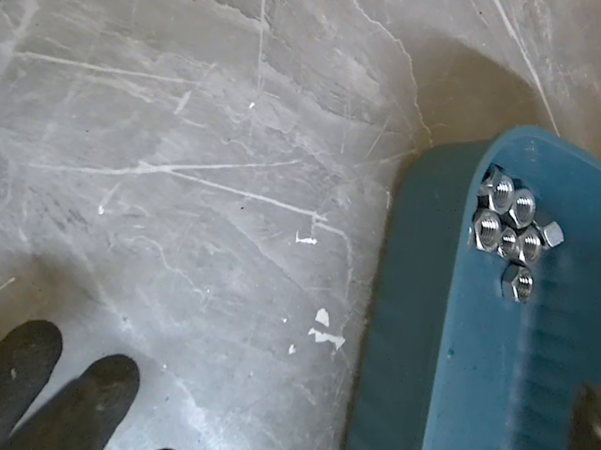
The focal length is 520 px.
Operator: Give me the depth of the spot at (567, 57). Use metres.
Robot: around 0.373 metres
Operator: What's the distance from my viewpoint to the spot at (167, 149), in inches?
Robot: around 8.8 inches
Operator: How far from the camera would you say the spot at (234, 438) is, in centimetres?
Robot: around 26.1 centimetres
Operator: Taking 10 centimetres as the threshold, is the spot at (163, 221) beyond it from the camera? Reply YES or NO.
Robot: YES
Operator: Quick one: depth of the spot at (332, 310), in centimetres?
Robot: around 28.2 centimetres
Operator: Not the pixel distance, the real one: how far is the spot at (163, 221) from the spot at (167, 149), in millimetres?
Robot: around 29 millimetres
